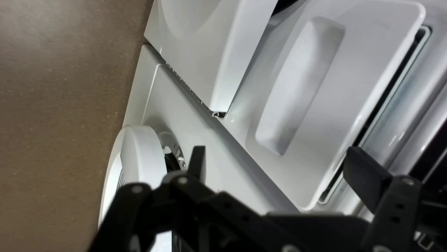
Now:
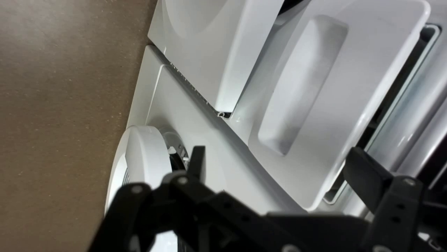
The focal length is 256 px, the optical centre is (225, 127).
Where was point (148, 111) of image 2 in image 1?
[144, 111]
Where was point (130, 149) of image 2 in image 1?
[125, 149]
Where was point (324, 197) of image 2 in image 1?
[320, 197]
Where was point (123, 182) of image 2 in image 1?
[119, 183]
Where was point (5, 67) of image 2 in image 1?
[0, 65]
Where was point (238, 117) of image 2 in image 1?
[233, 117]
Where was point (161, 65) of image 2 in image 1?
[157, 64]
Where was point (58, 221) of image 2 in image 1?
[53, 221]
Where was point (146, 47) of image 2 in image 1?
[143, 46]
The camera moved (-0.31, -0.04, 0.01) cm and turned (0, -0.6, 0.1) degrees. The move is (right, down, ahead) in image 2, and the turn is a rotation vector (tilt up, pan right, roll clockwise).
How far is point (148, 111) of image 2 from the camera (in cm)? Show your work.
Same point in image 1: (144, 111)
Lens distortion: small
With the camera's turn undone = (144, 111) rotated by (0, 0.6, -0.1) degrees = (147, 111)
Shift in x = 147 − 148 = -1 px, too small to triangulate
Depth by eye ≈ 61.3 cm
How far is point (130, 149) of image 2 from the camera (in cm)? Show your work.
Same point in image 1: (125, 149)
Lens distortion: small
With the camera's turn undone = (125, 149) rotated by (0, 0.6, -0.1) degrees = (128, 149)
Shift in x = 128 − 130 = -2 px, too small to triangulate
Depth by eye ≈ 41.1 cm
